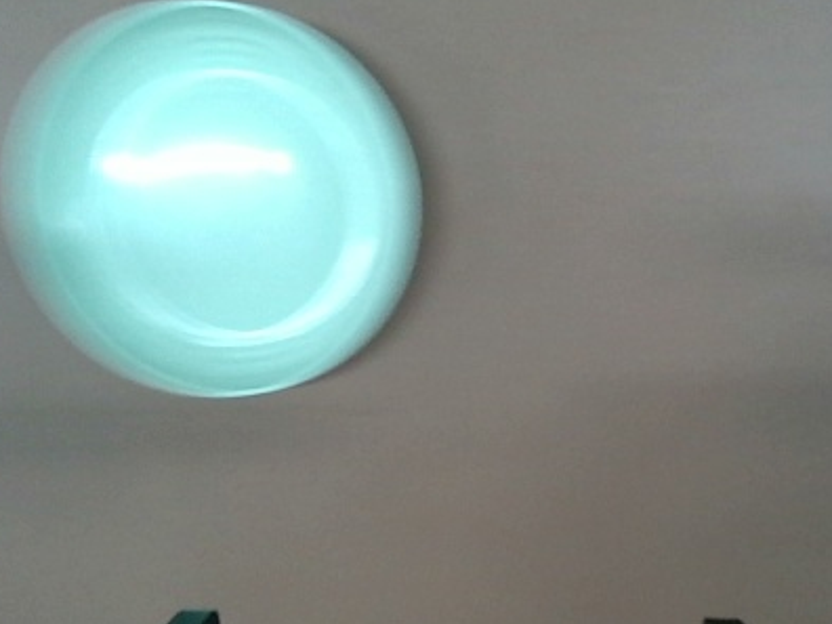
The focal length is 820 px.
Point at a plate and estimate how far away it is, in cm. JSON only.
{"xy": [215, 194], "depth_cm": 42.9}
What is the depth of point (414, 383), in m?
0.46
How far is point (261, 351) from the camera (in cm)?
44.3
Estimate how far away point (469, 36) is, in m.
0.42
